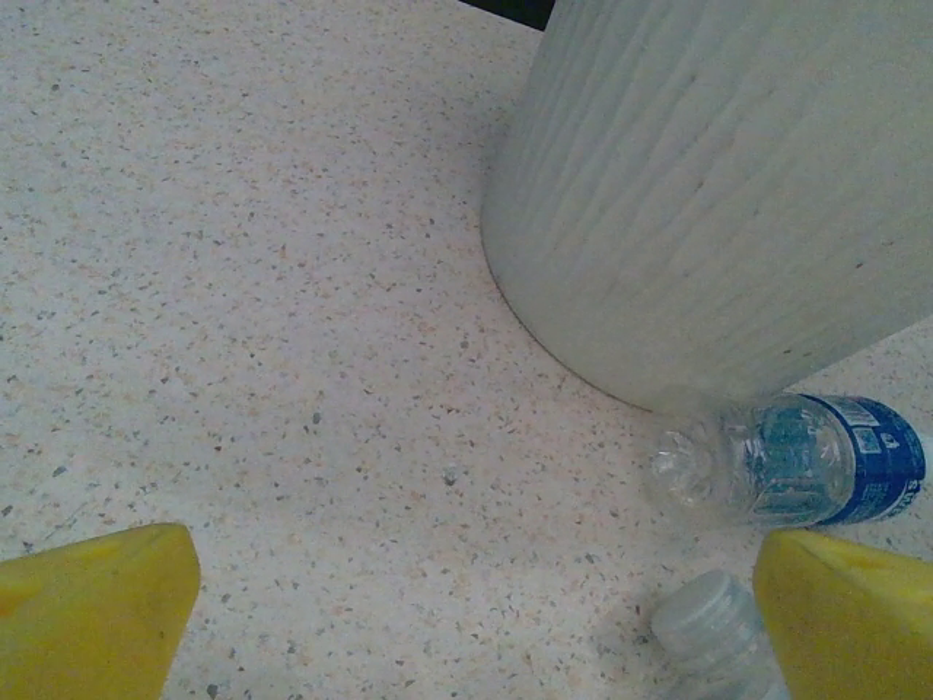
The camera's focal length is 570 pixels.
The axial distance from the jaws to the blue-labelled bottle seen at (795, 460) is 13.6cm.
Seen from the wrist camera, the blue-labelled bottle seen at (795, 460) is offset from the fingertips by 14.2cm right.
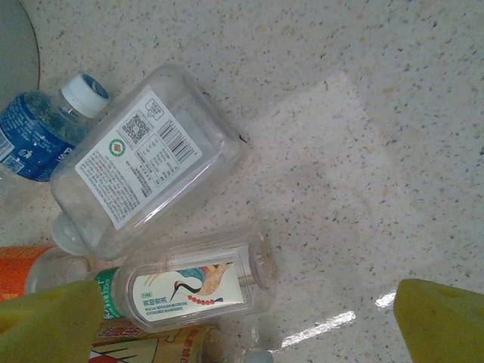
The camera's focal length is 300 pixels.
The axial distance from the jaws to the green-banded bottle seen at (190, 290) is 7.2cm.
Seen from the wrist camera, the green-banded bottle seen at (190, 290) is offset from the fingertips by 3.6cm left.
